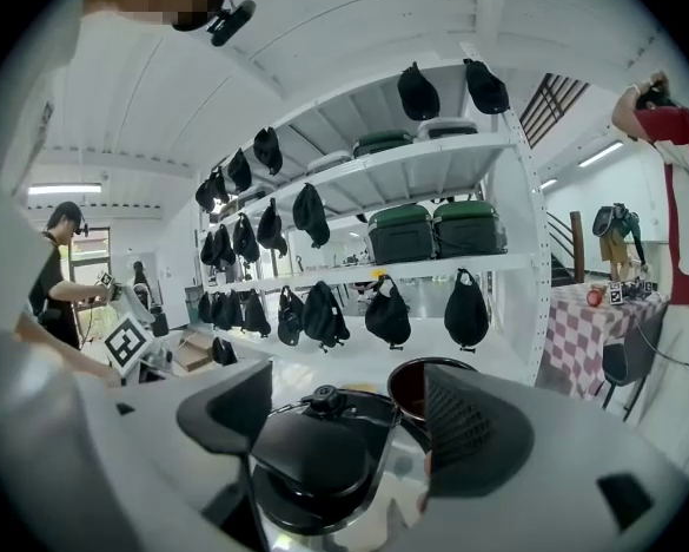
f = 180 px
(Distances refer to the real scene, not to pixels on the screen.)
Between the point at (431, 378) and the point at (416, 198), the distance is 1.22 m.
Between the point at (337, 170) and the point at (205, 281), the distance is 1.30 m.
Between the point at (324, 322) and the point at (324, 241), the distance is 0.32 m.
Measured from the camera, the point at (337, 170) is 0.66 m away.
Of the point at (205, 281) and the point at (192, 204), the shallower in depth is the point at (205, 281).
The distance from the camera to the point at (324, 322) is 0.68 m.
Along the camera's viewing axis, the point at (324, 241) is 0.70 m out.
